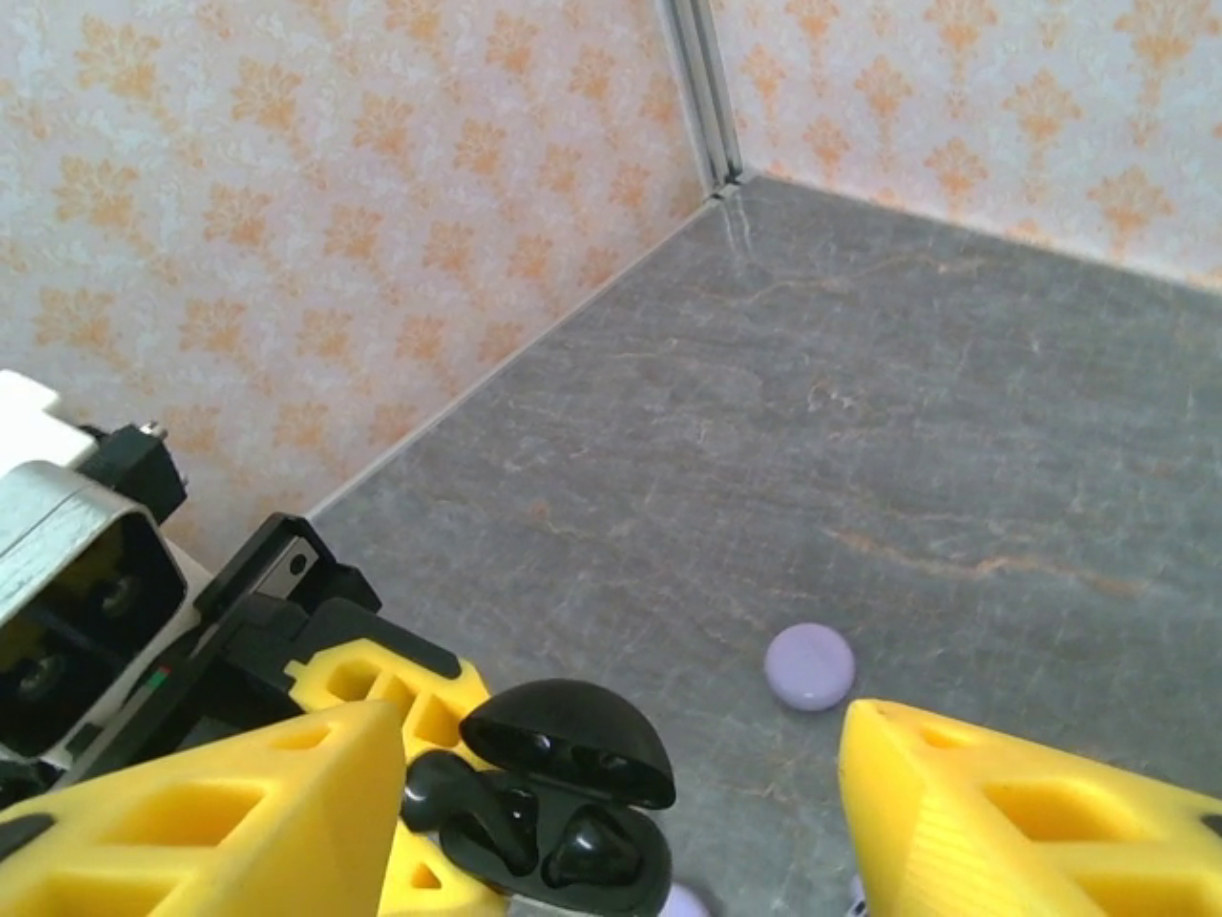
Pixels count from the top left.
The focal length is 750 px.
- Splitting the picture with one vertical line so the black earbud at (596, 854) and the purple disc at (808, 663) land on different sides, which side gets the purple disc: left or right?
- right
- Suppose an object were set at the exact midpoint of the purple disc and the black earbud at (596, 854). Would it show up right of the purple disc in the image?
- no
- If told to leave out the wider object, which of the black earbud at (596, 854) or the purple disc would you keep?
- the black earbud
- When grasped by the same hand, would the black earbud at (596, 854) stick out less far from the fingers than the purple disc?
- yes
